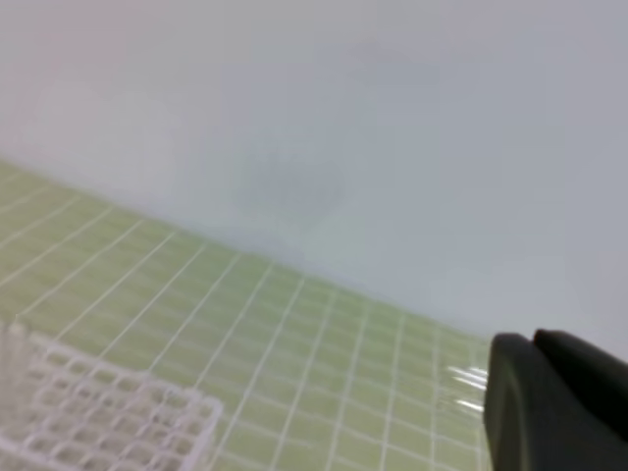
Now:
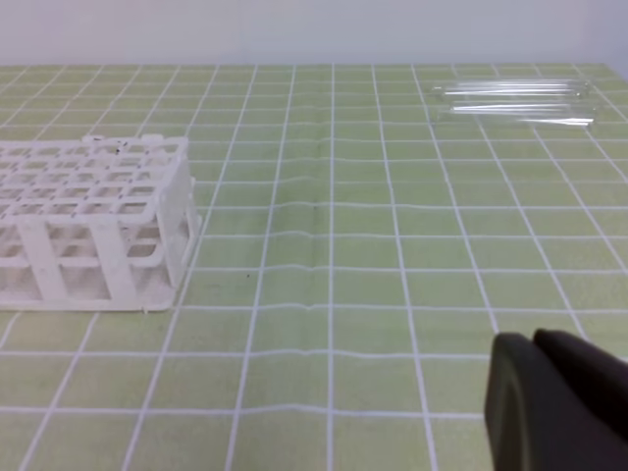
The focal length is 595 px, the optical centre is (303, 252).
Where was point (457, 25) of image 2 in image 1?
[486, 309]
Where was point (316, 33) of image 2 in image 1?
[362, 272]
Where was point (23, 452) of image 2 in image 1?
out of view
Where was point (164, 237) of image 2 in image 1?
out of view
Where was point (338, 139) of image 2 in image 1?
[349, 400]
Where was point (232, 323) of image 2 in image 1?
out of view
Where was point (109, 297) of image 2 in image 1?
out of view
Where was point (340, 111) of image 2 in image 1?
[360, 364]
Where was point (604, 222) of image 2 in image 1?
out of view
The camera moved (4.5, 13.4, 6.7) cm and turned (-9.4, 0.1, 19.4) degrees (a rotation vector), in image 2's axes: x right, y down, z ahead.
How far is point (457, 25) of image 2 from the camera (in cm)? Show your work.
Match in image 1: (486, 309)
Lens distortion: small
Without the rotation = (486, 309) rotated by (9.4, -0.1, -19.4) degrees = (478, 149)
Shift in y = 149 − 25 = 124 px
Pixels from centre = 149 − 252 = -103 px
Depth = (focal length × move down − pixels from centre × move ahead) ÷ shift = (595 × 13.4 − (-103) × 6.7) ÷ 124 = (7973 − (-690.1)) ÷ 124 = 8663.1 ÷ 124 = 69.9 cm
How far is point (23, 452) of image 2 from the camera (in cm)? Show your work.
Match in image 1: out of view, so can't triangulate
Depth ≈ 28.6 cm
